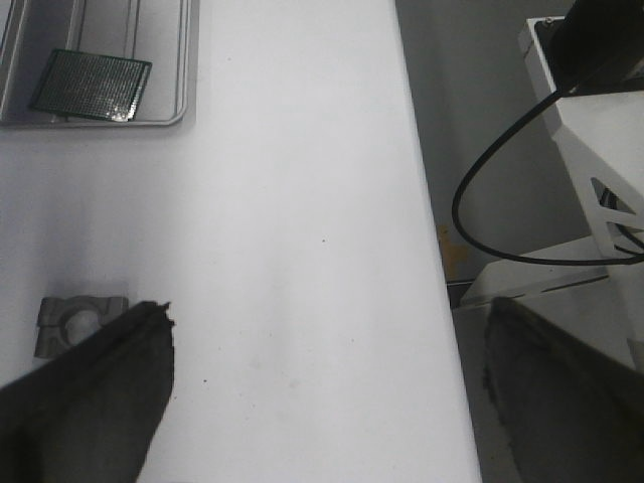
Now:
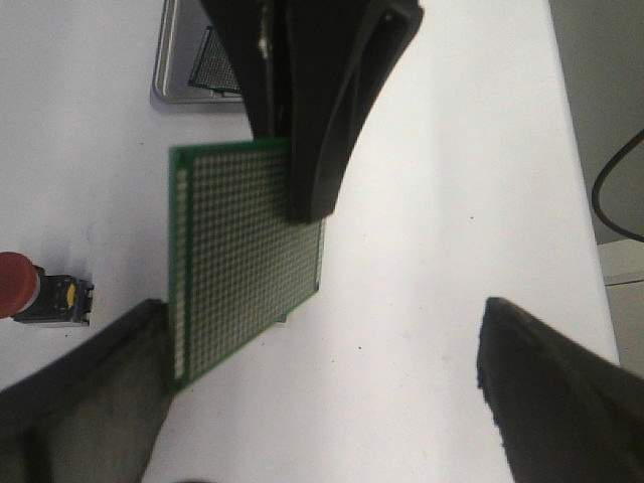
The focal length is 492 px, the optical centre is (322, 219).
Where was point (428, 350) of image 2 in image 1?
[279, 376]
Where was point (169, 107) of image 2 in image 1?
[8, 132]
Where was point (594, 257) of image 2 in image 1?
[439, 271]
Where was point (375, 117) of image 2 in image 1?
[231, 140]
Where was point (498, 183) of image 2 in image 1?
[350, 204]
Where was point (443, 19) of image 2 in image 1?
[299, 45]
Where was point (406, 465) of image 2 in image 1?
out of view
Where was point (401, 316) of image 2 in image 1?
[253, 343]
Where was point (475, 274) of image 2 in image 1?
[327, 294]
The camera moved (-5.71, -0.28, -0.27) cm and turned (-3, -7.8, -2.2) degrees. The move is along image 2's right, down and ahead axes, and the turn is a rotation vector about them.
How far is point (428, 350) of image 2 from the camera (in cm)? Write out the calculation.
Same point in image 1: (279, 376)
Lens distortion: small
Without the rotation = (279, 376) rotated by (3, 7.8, 2.2) degrees = (341, 347)
Parallax in x = 341 - 428 = -87 px
Pixels from centre = 341 - 322 = 19 px
Depth = (focal length * move right - pixels from centre * move ahead) / parallax = (492 * (-5.71) - 19 * (-0.27)) / (-87) = (-2809.32 - (-5.13)) / (-87) = -2804.19 / (-87) = 32.2 cm
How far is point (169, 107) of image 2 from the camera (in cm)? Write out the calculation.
Same point in image 1: (8, 132)
Lens distortion: small
Without the rotation = (8, 132) rotated by (3, 7.8, 2.2) degrees = (96, 102)
Parallax in x = 96 - 169 = -73 px
Pixels from centre = 96 - 322 = -226 px
Depth = (focal length * move right - pixels from centre * move ahead) / parallax = (492 * (-5.71) - (-226) * (-0.27)) / (-73) = (-2809.32 - 61.02) / (-73) = -2870.34 / (-73) = 39.3 cm
